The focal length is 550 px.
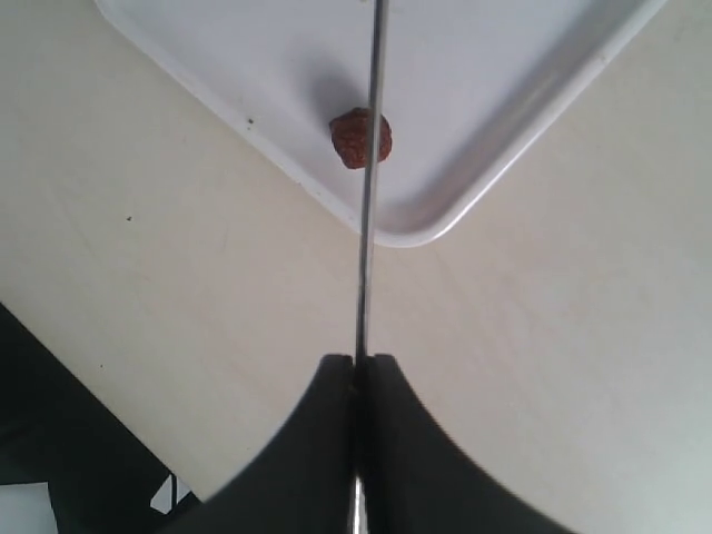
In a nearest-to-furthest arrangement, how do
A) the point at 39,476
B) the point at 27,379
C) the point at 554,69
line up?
the point at 554,69, the point at 27,379, the point at 39,476

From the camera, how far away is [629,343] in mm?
247

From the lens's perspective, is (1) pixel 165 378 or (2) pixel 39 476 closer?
(1) pixel 165 378

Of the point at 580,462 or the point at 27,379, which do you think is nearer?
the point at 580,462

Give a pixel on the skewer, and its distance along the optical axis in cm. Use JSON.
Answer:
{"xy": [366, 223], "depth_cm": 24.2}

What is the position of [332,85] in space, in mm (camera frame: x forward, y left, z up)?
(233, 9, 68)

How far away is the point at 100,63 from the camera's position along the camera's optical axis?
0.804ft

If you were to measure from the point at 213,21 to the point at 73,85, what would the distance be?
0.072 metres

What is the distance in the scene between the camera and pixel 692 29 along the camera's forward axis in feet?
0.693

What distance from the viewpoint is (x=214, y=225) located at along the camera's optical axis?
0.258 metres

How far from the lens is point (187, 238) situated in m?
0.262

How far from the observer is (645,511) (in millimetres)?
267

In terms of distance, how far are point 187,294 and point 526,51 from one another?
18.8 cm

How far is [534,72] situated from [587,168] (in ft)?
0.149

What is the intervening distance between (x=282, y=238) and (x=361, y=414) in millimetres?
155

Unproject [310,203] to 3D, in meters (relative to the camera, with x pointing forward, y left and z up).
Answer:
(0.249, 0.020, 0.019)

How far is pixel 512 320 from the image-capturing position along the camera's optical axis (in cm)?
25.1

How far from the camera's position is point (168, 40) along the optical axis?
0.779 ft
